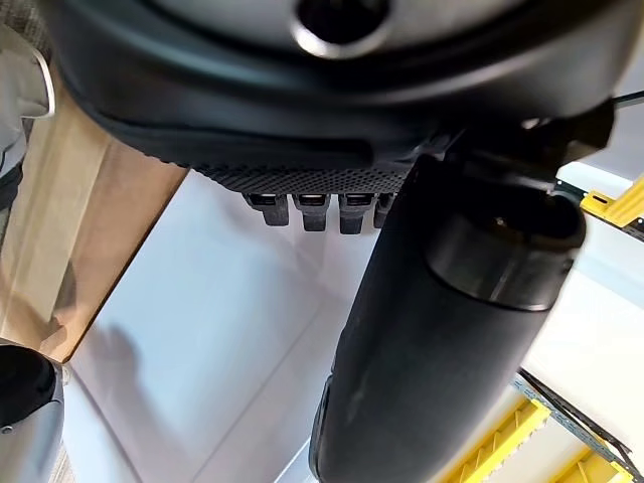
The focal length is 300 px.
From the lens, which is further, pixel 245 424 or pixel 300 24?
pixel 245 424

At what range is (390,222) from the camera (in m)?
0.063

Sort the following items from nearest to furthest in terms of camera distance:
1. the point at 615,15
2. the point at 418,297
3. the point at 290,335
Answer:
the point at 615,15 < the point at 418,297 < the point at 290,335

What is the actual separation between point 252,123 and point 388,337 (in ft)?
0.162

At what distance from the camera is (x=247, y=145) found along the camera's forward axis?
0.200 feet

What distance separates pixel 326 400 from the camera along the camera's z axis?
8.8cm

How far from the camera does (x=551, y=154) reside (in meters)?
0.050

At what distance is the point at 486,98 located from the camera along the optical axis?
0.150 ft

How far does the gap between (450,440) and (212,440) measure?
21.0cm

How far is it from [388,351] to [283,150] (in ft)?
0.154

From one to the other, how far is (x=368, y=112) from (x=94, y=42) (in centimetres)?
4.3

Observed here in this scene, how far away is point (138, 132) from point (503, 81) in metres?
0.065

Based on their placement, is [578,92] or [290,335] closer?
[578,92]

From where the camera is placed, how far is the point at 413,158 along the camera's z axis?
0.062m

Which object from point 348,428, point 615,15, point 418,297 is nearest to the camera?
point 615,15

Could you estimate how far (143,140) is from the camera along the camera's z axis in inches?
2.42

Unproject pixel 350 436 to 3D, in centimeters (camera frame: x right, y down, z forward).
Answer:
(0.4, 4.8, 8.0)

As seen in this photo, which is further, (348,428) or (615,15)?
(348,428)

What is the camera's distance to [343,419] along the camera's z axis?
80 mm

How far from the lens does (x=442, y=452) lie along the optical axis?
0.074 m

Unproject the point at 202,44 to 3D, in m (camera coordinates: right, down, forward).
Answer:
(-0.019, -0.030, 0.044)

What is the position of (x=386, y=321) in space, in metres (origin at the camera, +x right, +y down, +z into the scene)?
(0.010, 0.014, 0.063)
